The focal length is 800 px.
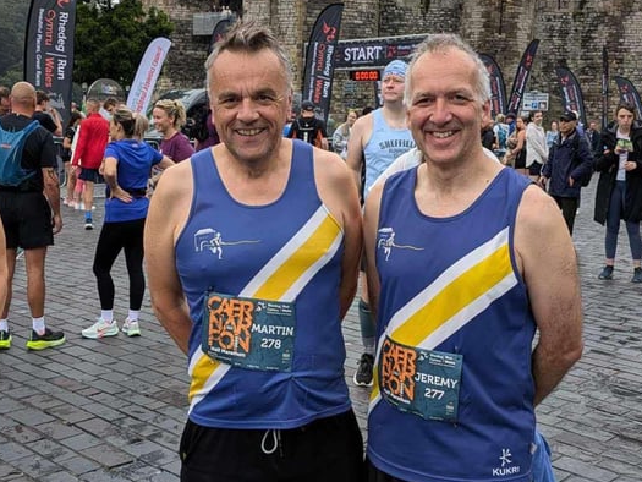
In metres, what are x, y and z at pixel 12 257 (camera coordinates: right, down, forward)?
(-2.46, 0.13, 6.40)

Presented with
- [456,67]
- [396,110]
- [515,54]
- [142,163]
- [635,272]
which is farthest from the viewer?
[515,54]

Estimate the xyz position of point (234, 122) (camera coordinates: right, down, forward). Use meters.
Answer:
(-0.23, -0.31, 2.13)

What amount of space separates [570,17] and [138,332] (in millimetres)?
27908

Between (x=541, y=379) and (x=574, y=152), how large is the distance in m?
7.51

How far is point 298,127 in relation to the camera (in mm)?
13297

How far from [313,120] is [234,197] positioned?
37.6 feet

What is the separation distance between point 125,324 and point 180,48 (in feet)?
88.0

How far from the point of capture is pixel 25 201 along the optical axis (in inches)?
236

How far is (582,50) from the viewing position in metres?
30.4

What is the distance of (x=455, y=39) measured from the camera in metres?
2.11

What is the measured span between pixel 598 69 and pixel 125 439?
29296 millimetres

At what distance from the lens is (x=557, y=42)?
3085cm

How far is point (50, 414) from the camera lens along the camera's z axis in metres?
4.84

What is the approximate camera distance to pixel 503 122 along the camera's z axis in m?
20.3

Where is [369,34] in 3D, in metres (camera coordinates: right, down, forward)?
(1.81, -7.61, 29.29)

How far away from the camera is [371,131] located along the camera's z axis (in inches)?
204

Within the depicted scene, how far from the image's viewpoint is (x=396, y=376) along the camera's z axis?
2.06 meters

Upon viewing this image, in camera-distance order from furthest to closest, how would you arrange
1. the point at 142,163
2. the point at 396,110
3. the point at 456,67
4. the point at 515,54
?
the point at 515,54 > the point at 142,163 > the point at 396,110 > the point at 456,67

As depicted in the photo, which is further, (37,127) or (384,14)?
(384,14)

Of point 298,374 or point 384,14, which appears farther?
point 384,14

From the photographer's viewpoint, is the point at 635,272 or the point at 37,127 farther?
the point at 635,272

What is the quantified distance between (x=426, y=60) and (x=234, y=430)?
1095mm
